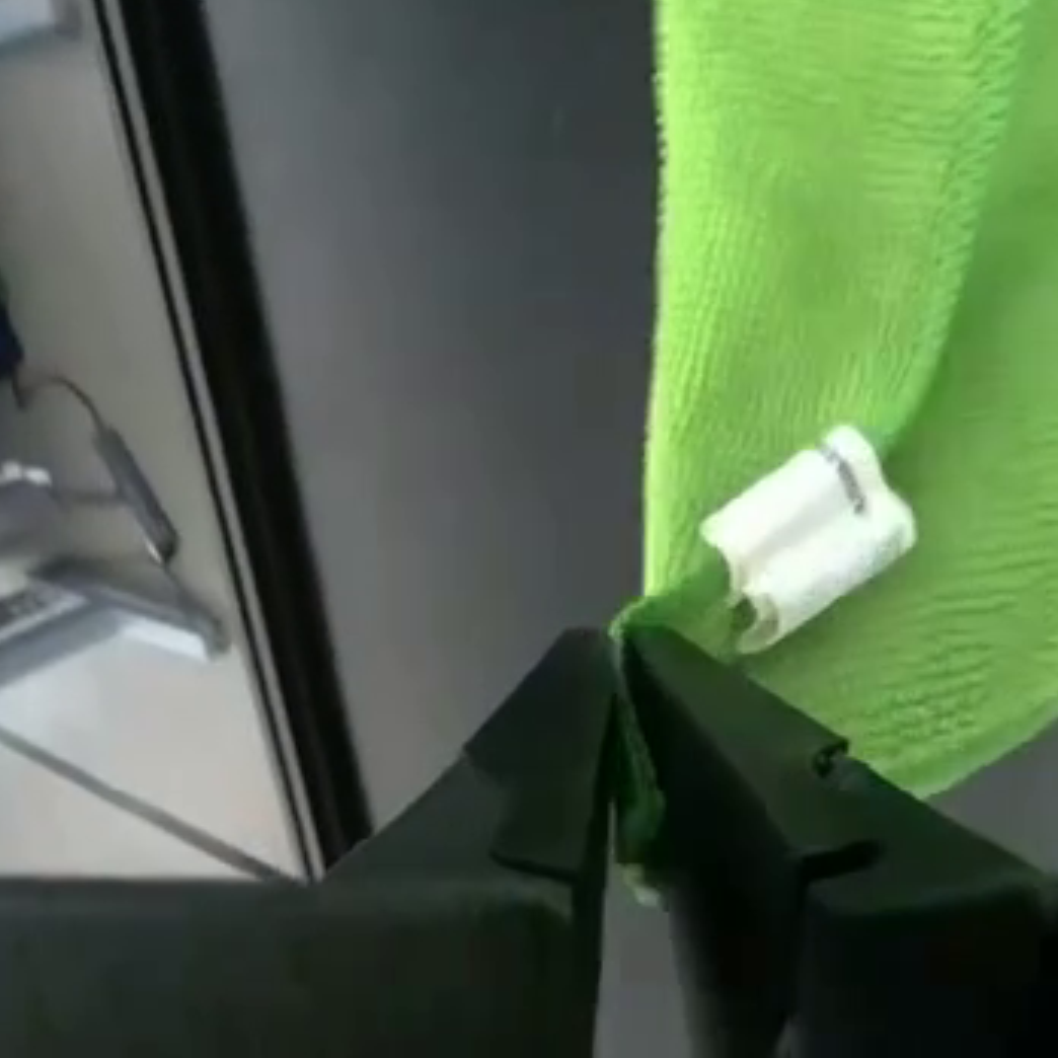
To grasp the small white tag, the gripper must open about 1.6 cm.
